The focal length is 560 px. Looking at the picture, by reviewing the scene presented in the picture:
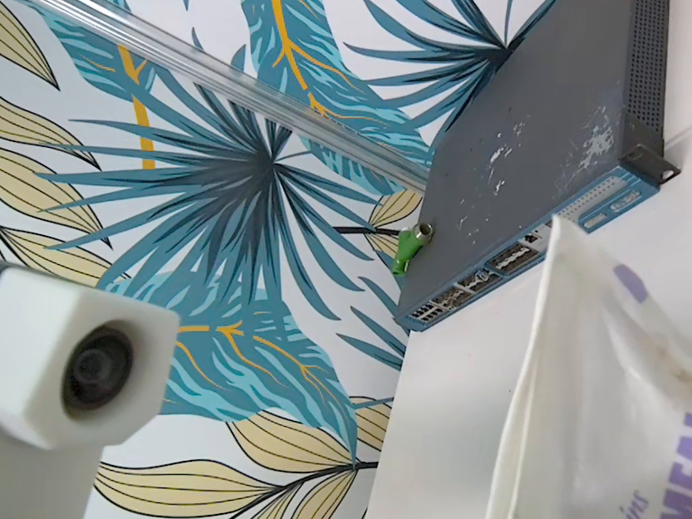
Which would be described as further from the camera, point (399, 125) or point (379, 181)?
point (379, 181)

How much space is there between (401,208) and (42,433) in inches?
34.50

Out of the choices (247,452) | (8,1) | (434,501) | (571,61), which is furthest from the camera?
(8,1)

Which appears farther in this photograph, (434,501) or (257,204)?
(257,204)

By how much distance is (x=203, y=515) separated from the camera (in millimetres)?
762

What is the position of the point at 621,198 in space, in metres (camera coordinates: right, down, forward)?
(0.217, -0.047, 0.410)

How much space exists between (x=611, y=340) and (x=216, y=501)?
74.9cm

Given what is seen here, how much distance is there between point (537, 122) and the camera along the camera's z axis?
549 mm

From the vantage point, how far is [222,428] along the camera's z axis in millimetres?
799

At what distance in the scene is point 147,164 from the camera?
0.874 m

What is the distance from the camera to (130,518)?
74.0 cm

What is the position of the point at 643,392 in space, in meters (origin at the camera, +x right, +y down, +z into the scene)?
(0.063, 0.026, 0.107)

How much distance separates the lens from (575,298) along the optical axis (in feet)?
0.352

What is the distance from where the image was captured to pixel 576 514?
99 millimetres

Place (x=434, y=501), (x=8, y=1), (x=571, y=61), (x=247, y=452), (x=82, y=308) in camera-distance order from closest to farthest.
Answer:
1. (x=82, y=308)
2. (x=571, y=61)
3. (x=434, y=501)
4. (x=247, y=452)
5. (x=8, y=1)

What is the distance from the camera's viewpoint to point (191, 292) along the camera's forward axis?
841 millimetres

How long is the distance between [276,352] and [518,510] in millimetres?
771

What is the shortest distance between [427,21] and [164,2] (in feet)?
1.214

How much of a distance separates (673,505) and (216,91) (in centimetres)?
91.7

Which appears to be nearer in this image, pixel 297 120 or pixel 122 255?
pixel 122 255

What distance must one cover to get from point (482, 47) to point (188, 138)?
44.0 cm

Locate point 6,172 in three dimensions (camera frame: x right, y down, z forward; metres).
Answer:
(-0.393, -0.093, 0.816)

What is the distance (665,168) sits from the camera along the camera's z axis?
0.380 metres
